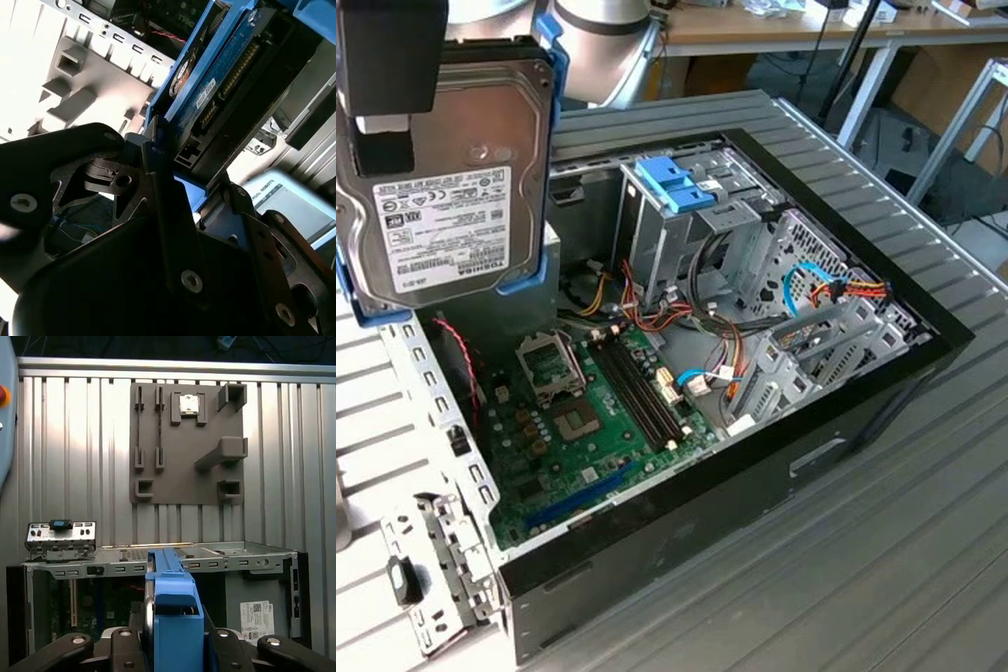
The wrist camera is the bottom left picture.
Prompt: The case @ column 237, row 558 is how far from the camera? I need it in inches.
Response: 13.3 inches

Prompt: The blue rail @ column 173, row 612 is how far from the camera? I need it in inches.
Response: 4.5 inches

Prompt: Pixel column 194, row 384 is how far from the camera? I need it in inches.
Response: 20.2 inches

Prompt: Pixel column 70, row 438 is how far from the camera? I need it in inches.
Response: 18.9 inches

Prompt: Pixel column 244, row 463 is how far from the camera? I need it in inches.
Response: 20.8 inches

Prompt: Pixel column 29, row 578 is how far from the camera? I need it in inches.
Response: 11.9 inches

